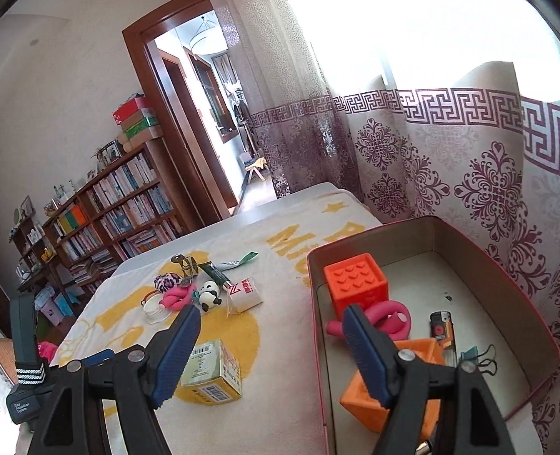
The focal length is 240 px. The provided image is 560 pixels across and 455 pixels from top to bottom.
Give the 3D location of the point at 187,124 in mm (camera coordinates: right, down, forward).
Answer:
(-701, -815, 1609)

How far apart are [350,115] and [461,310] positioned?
1.736 feet

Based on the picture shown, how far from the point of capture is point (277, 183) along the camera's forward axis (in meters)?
0.801

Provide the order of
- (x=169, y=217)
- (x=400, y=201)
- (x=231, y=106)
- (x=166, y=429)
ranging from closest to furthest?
1. (x=166, y=429)
2. (x=400, y=201)
3. (x=169, y=217)
4. (x=231, y=106)

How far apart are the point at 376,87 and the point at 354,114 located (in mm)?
98

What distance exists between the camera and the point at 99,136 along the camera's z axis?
1.339m

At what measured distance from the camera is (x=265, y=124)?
0.687m

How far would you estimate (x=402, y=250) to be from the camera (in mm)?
275

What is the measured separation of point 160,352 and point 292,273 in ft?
0.944

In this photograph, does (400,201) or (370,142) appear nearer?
(370,142)

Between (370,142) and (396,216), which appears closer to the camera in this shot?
(370,142)

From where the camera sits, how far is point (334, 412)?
146mm

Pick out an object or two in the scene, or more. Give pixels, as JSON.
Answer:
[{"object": "black tag", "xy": [20, 402]}]

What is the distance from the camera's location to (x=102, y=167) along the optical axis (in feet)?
4.672

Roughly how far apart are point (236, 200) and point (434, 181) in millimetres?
2766

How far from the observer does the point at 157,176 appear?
1.347m

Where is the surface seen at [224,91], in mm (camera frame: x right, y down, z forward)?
(-937, -2393, 3561)

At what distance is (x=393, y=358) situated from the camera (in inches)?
2.68
